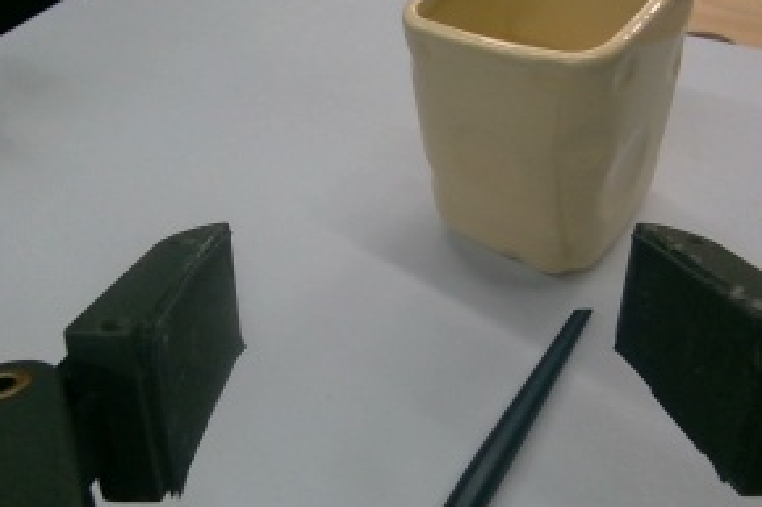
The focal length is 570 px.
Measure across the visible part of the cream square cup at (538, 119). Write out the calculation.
Actual size ≈ 9.6 cm
Endpoints: (421, 119), (666, 119)
Size in pixels = 666 - 421 = 245 px
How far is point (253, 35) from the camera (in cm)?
45.0
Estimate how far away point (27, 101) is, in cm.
44.6
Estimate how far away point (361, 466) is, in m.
0.218
